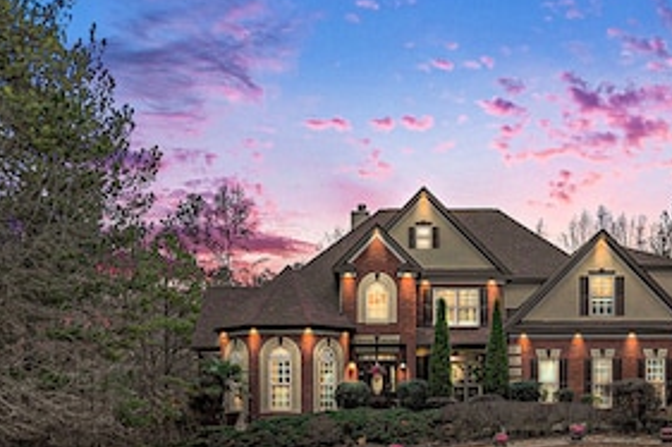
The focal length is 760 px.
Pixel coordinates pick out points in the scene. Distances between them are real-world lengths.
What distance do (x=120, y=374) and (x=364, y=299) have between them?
48.8 ft

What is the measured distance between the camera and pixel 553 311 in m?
29.3

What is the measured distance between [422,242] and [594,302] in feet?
26.9

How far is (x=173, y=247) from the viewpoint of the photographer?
22.2 metres

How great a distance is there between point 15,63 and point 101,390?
8.35 metres

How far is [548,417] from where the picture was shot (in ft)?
68.9

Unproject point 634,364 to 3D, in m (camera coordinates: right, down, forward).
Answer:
(11.79, 5.52, 28.13)

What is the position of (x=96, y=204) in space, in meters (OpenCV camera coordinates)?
(-5.57, -0.34, 19.51)

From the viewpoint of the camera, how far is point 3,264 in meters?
16.4

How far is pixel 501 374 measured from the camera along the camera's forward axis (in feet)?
88.4

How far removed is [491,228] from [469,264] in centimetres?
366

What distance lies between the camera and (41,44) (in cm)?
2046

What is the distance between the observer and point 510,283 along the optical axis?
32894 millimetres

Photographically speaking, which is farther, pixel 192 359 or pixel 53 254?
pixel 192 359

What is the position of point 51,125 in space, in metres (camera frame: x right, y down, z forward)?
(-6.56, -2.18, 19.73)

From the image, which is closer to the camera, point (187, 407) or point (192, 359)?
point (187, 407)

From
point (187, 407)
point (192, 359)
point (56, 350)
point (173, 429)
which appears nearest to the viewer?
point (56, 350)

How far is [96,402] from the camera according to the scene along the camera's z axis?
17.4 m

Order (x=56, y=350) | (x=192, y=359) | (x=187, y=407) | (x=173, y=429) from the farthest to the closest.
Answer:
(x=192, y=359) > (x=187, y=407) > (x=173, y=429) > (x=56, y=350)

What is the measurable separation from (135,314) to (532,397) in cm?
1376

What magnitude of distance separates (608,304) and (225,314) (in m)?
15.5

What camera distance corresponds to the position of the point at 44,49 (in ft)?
66.5

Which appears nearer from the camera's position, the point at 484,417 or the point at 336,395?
the point at 484,417
